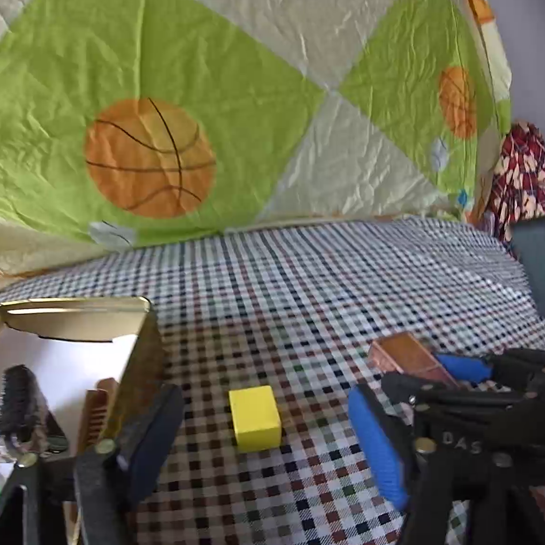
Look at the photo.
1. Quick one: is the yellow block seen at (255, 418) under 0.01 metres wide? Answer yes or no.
no
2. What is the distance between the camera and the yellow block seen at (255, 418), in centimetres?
14.7 centimetres
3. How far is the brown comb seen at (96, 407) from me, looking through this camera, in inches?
6.1 inches
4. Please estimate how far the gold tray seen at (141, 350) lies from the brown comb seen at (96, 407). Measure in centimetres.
4.9 centimetres
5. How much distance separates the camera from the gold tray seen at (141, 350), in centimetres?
16.5 centimetres
